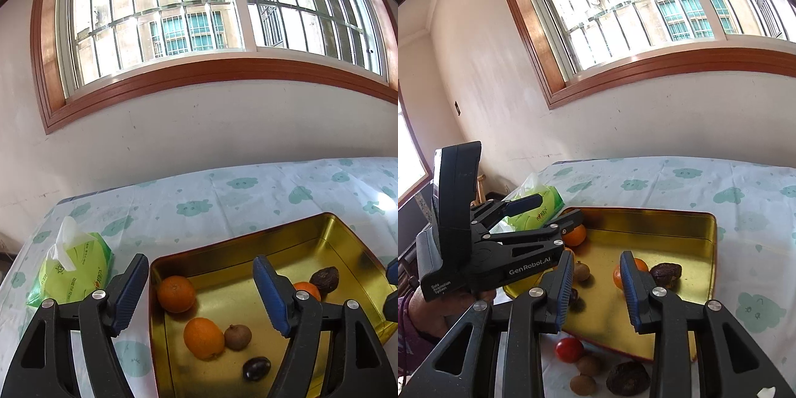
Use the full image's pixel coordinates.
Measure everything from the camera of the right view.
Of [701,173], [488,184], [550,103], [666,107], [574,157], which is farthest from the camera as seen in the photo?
[488,184]

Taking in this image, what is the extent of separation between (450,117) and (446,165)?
9.757ft

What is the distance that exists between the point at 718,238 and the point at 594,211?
0.191 m

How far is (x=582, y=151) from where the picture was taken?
2.834 feet

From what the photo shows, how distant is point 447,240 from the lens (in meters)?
0.091

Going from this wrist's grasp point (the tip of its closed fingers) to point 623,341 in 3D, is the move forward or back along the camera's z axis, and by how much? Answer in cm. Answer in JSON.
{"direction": "forward", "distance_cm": 2.6}

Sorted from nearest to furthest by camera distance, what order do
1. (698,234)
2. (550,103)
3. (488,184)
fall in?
1. (698,234)
2. (550,103)
3. (488,184)

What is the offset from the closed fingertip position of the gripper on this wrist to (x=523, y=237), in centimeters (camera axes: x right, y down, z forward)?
(-6.2, -1.1, 2.0)

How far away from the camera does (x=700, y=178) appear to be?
350 millimetres

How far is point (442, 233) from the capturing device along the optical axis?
0.288 feet

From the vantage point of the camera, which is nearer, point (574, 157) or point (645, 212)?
point (645, 212)

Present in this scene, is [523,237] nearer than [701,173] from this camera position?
Yes

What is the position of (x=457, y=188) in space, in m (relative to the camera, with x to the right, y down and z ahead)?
(-0.085, -0.008, 0.092)

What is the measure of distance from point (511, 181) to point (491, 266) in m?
1.815

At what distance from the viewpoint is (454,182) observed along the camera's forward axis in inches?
3.53

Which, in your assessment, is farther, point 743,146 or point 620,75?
point 620,75

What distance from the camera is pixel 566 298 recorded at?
8.0cm

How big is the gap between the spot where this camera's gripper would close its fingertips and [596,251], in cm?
15.6

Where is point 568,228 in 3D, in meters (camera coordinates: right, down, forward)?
(-0.028, 0.029, 0.184)

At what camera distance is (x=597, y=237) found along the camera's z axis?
0.304 metres

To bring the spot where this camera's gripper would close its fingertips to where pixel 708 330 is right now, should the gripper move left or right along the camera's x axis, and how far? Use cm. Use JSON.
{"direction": "right", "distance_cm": 4.3}

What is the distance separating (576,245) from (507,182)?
6.013ft

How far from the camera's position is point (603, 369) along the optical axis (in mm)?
130

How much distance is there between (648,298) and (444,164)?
0.428 feet

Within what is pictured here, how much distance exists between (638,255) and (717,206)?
0.521 ft

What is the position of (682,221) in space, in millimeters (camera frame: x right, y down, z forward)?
(110, 28, 225)

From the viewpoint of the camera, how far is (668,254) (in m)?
0.231
